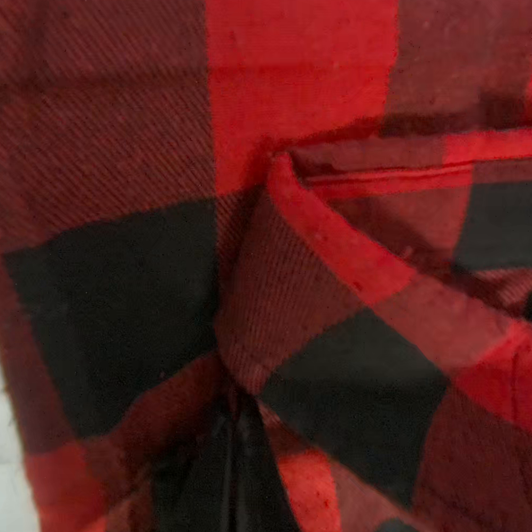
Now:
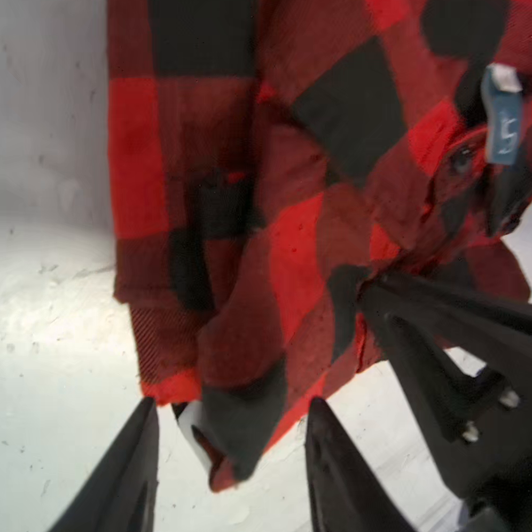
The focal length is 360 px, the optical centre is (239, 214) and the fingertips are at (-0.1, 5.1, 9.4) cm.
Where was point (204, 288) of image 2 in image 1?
out of view
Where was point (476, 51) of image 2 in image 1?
out of view
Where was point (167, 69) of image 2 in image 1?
[90, 428]
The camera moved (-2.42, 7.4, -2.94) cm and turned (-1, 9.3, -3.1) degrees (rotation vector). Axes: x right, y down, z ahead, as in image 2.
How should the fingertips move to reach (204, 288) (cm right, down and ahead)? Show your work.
Match in image 1: out of view, so can't triangulate
Estimated depth ≈ 10.9 cm
Right of the camera = (x − centre x) × depth / focal length = (204 − 239) × 10.9 / 360 = -1.1 cm
Down from the camera = (y − centre y) × depth / focal length = (288 − 214) × 10.9 / 360 = 2.2 cm
Offset = (right, down, depth) − fingertips = (-1.1, 2.2, 10.9) − (-0.1, 5.1, 9.4) = (-1.0, -2.9, 1.5) cm
Between the fingers? no
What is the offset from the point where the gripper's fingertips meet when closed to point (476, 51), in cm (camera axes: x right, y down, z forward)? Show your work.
Match in image 1: out of view, so can't triangulate
Estimated depth ≈ 13.5 cm
Right of the camera ≈ 8.9 cm
Down from the camera ≈ -5.7 cm
Offset = (right, down, depth) − fingertips = (8.9, -5.7, 13.5) − (-0.1, 5.1, 9.4) = (9.0, -10.8, 4.1) cm
Between the fingers? no
